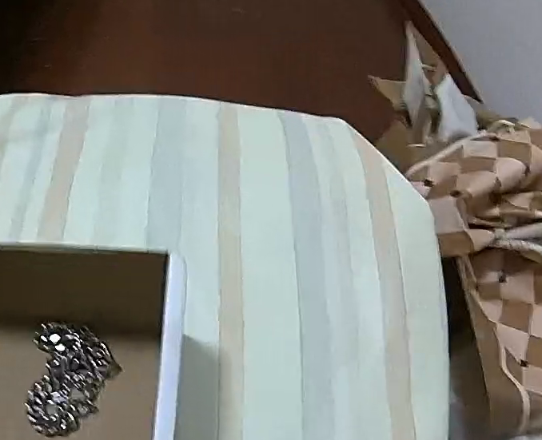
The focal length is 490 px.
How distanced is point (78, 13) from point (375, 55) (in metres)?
0.754

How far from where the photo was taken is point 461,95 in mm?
783

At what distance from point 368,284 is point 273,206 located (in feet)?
0.219

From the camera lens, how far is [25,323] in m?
0.209

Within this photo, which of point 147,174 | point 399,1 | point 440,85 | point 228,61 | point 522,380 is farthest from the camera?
point 399,1

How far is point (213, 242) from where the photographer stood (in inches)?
10.14

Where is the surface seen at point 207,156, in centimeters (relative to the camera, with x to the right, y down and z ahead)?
(-3.6, -3.8, 28.9)

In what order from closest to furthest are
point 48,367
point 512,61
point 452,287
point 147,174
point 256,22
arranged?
point 48,367, point 147,174, point 452,287, point 512,61, point 256,22

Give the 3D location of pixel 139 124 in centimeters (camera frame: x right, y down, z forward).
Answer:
(-7.9, -6.2, 30.0)

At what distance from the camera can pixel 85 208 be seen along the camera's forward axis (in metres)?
0.258

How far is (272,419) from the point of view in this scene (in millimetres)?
210

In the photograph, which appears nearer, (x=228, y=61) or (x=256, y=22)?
(x=228, y=61)

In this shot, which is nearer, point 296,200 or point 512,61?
point 296,200

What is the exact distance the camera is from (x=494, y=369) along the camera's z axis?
0.486 meters

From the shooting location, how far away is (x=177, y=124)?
0.304 meters

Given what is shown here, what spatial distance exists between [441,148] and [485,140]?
7.2cm

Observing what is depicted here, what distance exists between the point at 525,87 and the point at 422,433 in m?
0.899

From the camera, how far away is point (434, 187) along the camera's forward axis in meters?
0.594

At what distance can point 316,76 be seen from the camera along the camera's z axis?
43.63 inches

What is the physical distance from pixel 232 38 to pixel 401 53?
44.7 centimetres

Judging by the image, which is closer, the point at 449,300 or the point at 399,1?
the point at 449,300

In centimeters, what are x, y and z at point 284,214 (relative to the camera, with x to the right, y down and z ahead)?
(0.7, -0.3, 27.3)

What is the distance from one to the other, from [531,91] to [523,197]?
425 mm
